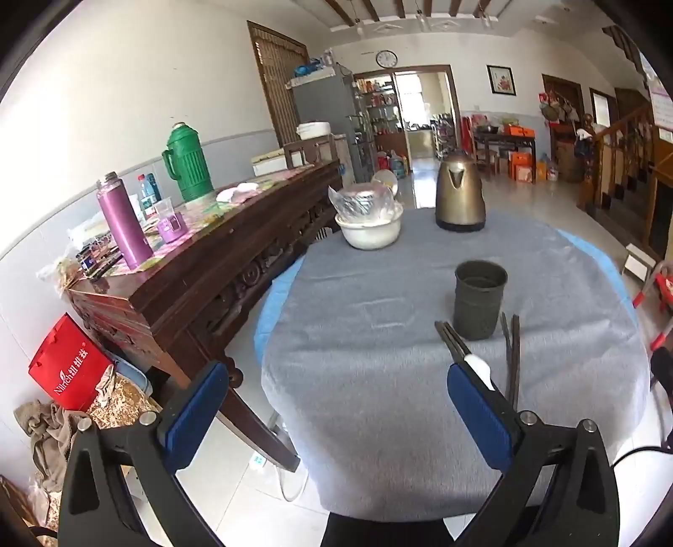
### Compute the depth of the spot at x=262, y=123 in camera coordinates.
Around 210.9 cm.

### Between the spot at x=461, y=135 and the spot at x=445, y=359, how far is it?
Around 467.9 cm.

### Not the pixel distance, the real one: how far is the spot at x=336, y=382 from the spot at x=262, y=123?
Around 260.3 cm.

